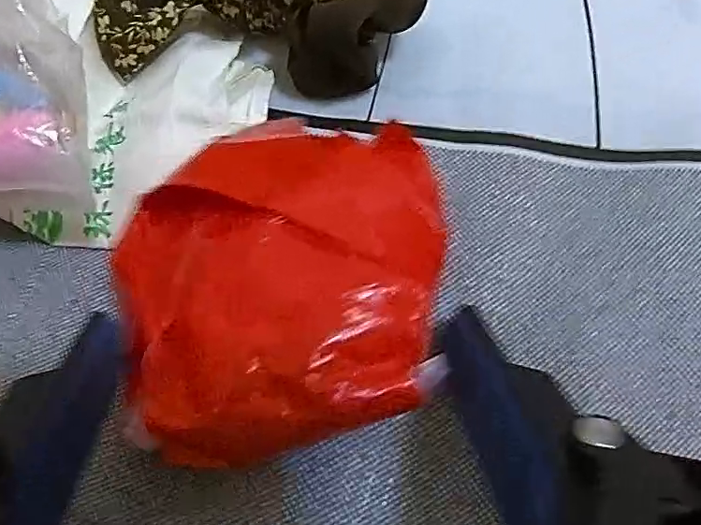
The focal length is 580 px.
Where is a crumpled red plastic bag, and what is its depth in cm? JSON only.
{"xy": [282, 296], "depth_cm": 9.7}
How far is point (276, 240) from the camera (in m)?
0.10
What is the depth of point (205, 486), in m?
0.10
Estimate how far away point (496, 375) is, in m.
0.09
